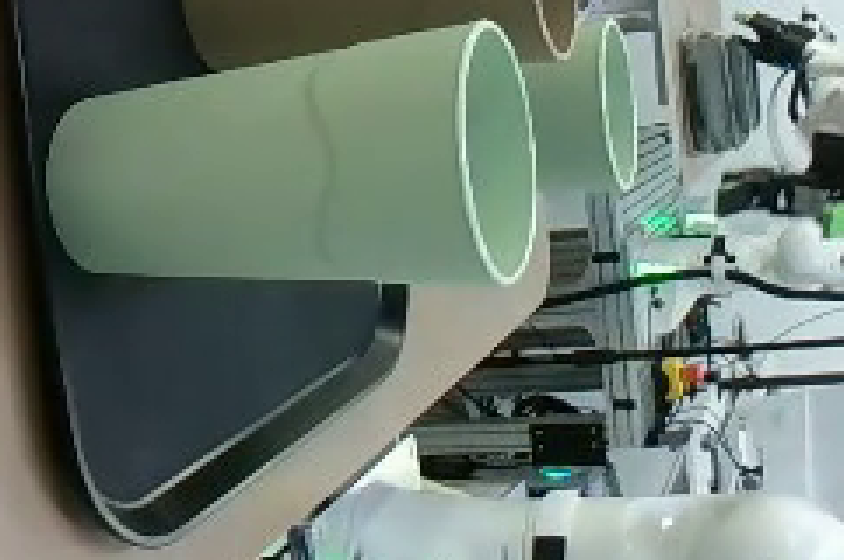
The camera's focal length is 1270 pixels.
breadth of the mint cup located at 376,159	7.1 cm.
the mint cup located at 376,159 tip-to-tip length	17.2 cm.
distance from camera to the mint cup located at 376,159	38.4 cm.
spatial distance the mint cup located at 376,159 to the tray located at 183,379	17.7 cm.
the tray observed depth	50.9 cm.
